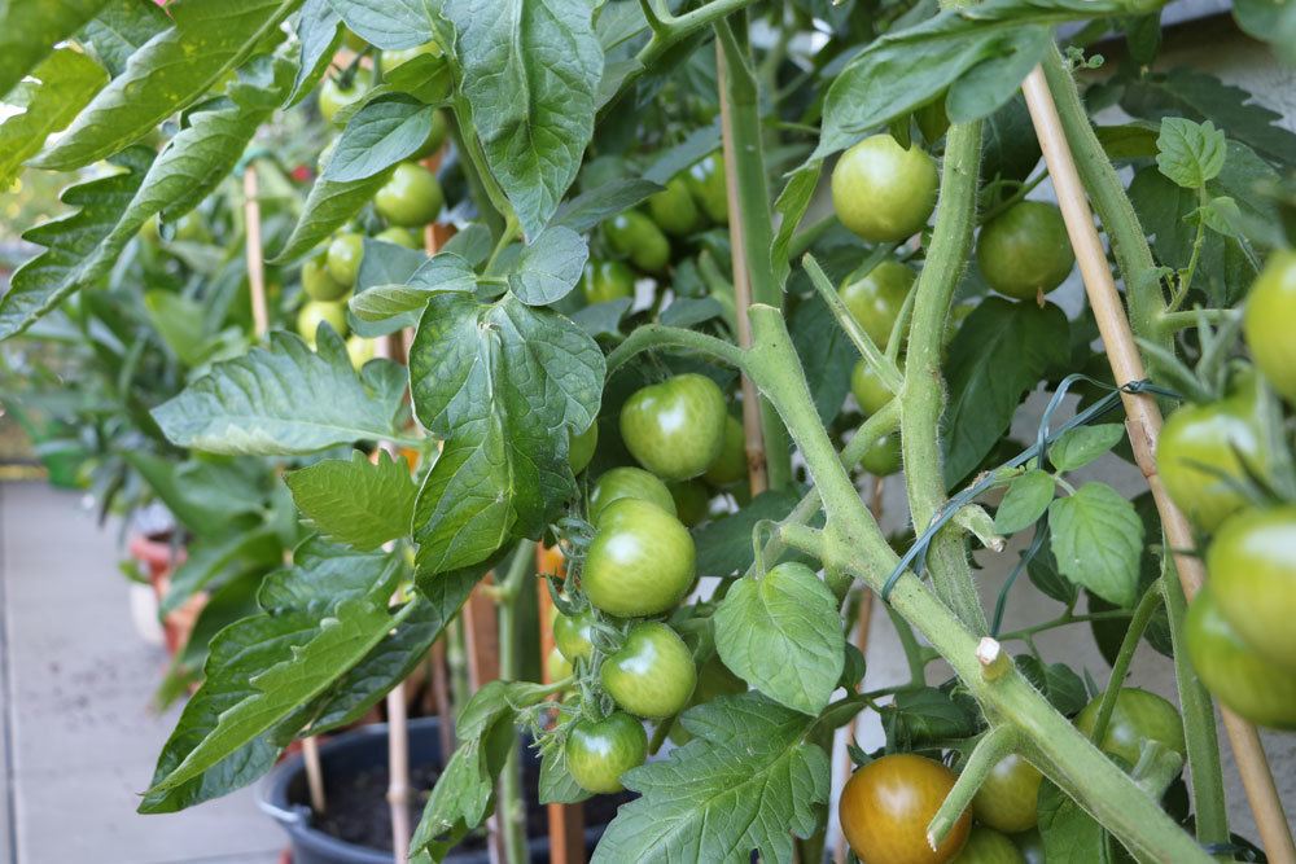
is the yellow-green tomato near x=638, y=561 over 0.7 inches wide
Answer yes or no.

Yes

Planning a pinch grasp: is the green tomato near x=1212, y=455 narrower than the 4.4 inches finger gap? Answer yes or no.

Yes

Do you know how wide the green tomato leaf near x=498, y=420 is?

2.8 inches

